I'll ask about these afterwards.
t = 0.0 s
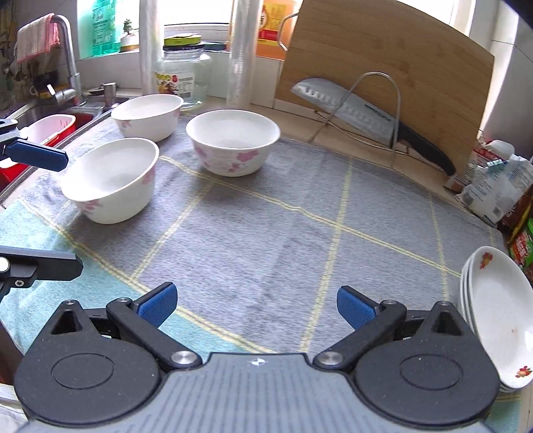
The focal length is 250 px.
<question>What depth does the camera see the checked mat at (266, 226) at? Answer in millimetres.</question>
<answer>249 mm</answer>
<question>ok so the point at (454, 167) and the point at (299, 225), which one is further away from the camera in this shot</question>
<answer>the point at (454, 167)</answer>
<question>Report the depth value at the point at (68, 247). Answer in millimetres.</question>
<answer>196 mm</answer>
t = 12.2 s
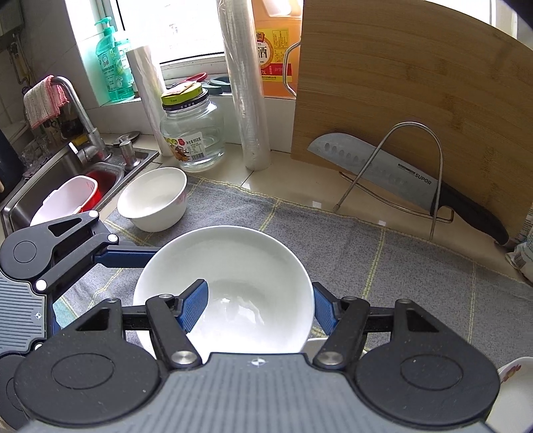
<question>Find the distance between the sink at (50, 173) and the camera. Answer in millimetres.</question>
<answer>683 mm</answer>
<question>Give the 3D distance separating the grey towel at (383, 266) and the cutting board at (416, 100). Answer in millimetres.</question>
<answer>199 mm</answer>
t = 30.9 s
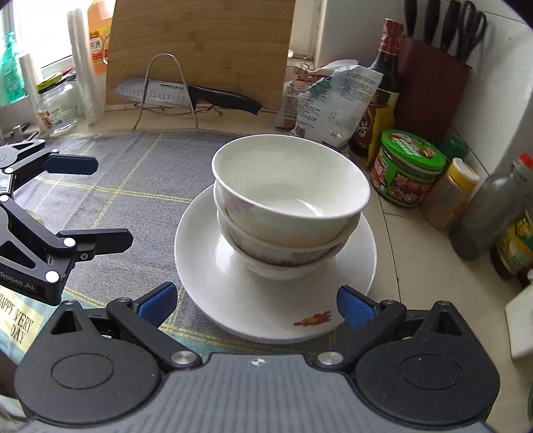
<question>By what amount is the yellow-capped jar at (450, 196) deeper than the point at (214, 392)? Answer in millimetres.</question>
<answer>215 mm</answer>
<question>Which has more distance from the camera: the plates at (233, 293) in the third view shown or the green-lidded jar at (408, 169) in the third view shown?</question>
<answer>the green-lidded jar</answer>
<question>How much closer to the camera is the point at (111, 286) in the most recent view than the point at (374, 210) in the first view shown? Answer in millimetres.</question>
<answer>71 mm</answer>
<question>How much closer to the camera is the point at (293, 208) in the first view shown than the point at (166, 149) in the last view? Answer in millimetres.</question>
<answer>96 mm</answer>
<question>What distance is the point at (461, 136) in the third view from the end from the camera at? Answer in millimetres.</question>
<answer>282 mm</answer>
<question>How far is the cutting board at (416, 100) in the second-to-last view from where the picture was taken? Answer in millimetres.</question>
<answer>208 mm</answer>
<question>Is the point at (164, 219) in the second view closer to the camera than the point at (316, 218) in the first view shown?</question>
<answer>nope</answer>
